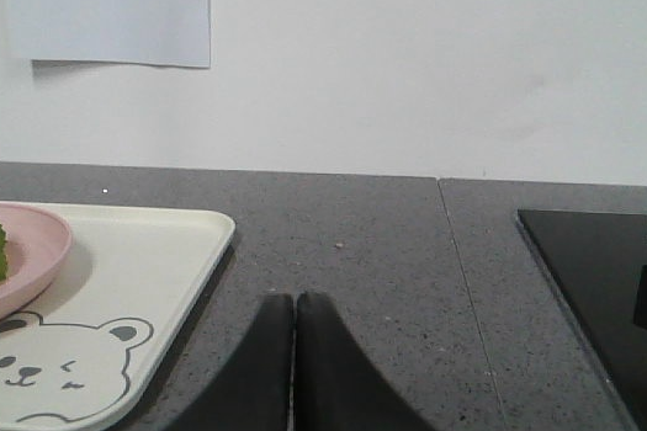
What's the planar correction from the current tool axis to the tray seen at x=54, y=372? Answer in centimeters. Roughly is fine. Left 13 cm, down 14 cm.
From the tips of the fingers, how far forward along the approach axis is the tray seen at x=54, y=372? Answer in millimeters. About 168 mm.
